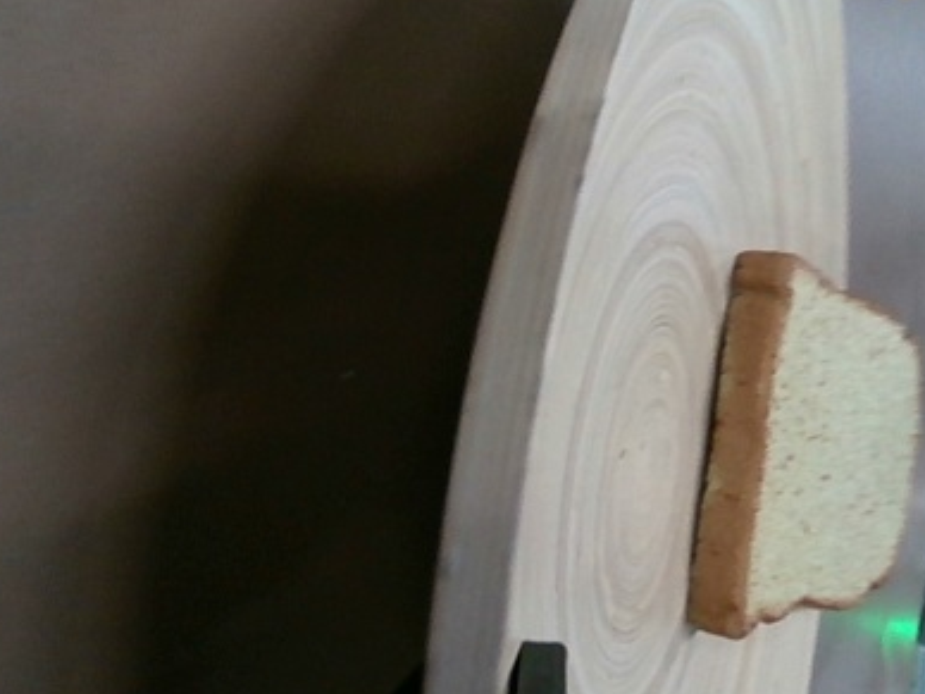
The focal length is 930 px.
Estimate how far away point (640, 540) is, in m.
0.228
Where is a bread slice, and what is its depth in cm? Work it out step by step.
Location: (818, 382)
Endpoints: (789, 609), (834, 288)
Span in pixels = √((834 − 789)² + (609 − 288)²) = 324 px
Real span ≈ 9.8 cm
Depth = focal length × real span / span in pixels = 930 × 9.8 / 324 = 28.1 cm
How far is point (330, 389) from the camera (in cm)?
15.9
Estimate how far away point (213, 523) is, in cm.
13.9
